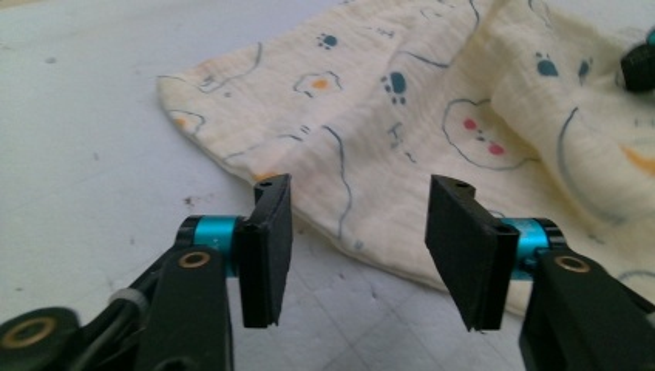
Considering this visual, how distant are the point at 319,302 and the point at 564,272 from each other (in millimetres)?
83

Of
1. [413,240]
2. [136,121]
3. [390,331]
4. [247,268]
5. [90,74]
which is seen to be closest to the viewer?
[247,268]

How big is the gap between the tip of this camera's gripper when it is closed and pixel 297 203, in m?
0.029

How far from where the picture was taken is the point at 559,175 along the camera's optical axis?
0.507 feet

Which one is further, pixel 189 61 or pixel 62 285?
pixel 189 61

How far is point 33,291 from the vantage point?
0.122 metres

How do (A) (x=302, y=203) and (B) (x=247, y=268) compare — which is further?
(A) (x=302, y=203)

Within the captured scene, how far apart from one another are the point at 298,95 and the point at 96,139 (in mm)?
111

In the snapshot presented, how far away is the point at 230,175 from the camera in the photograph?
0.161m

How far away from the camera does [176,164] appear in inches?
6.44

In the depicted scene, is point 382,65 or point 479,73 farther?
point 382,65

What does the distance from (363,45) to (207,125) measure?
0.425ft

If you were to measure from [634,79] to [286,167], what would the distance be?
0.229m

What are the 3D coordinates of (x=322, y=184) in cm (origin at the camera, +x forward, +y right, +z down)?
(14.5, -0.2, 0.0)

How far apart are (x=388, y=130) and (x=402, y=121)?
11 millimetres

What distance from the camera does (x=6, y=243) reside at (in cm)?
13.3

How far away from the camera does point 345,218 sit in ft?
0.474

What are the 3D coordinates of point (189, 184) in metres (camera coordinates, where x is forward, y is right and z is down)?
(0.156, -0.065, 0.000)

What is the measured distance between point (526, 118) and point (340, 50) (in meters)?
0.130

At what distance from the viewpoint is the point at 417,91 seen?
0.177 metres

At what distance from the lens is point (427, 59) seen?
178mm

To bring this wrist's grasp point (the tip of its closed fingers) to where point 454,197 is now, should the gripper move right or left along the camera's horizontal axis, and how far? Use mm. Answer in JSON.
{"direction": "right", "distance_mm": 24}

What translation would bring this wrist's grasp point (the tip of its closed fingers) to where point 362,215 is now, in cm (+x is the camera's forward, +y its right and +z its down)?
(3.5, 0.6, 0.6)

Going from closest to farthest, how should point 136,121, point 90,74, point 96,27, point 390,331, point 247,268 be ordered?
point 247,268 < point 390,331 < point 136,121 < point 90,74 < point 96,27

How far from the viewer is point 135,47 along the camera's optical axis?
22.7cm

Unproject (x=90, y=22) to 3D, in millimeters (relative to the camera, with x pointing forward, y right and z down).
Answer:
(245, -175, -120)

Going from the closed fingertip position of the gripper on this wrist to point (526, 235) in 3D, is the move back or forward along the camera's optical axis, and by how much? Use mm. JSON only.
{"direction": "back", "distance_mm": 37}
